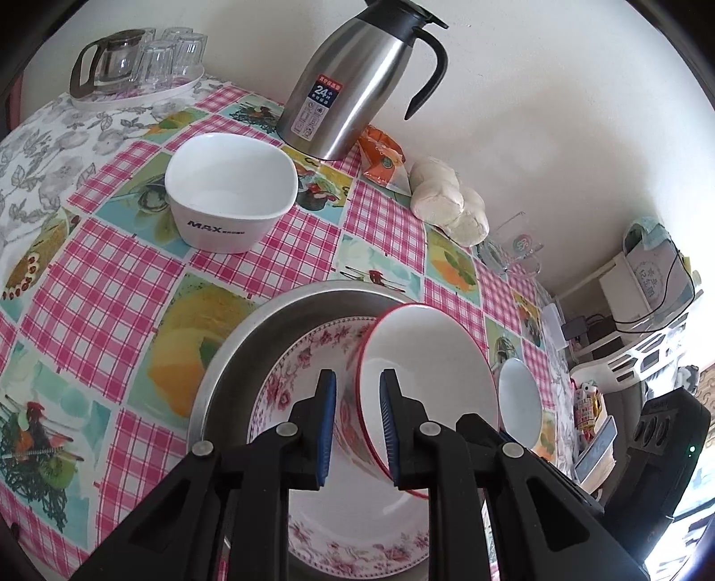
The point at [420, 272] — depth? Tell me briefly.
About 346mm.
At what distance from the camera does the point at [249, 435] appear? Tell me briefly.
Maybe 117mm.
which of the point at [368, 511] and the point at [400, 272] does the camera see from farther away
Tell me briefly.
That would be the point at [400, 272].
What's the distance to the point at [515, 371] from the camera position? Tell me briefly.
Maybe 294mm.
